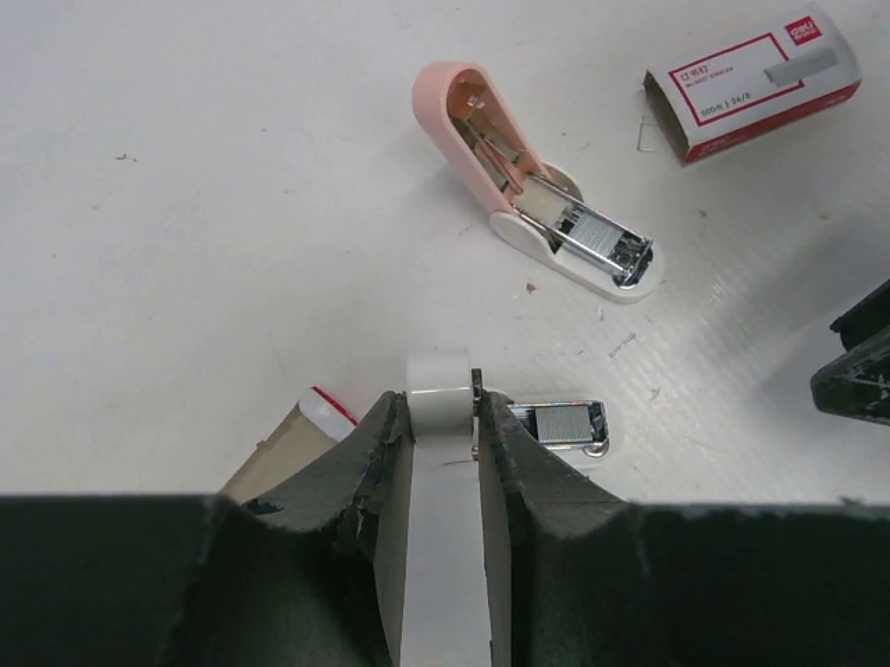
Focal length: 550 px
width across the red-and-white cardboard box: 1.5 inches
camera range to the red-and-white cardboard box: 8.0 inches
